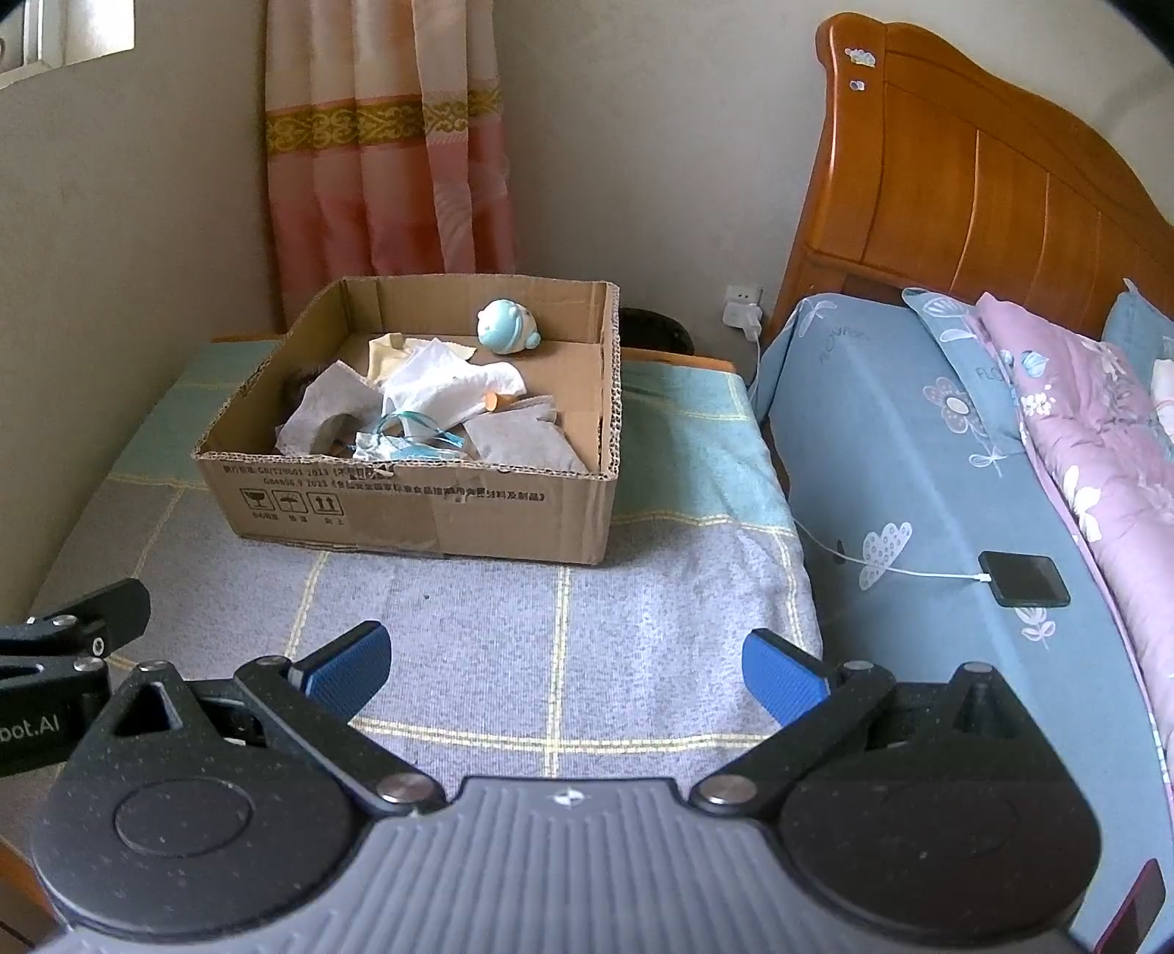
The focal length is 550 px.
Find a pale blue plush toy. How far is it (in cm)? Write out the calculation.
Position in the image: (507, 326)
Opposite edges: (476, 333), (535, 319)
Size in the image = sqrt((535 - 476)^2 + (333 - 319)^2) = 61 px
Physical size: about 5.1 cm
Distance from the camera = focal length * physical size / size in the image = 550 * 5.1 / 61 = 46.0 cm
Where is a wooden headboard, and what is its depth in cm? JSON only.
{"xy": [976, 183], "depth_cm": 75.4}
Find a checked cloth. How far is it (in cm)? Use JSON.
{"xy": [551, 646], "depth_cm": 30.1}
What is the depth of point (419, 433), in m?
0.361
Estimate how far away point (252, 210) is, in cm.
58.4
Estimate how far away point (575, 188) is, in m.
1.001
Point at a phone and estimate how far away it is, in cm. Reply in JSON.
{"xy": [1024, 579], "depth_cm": 48.7}
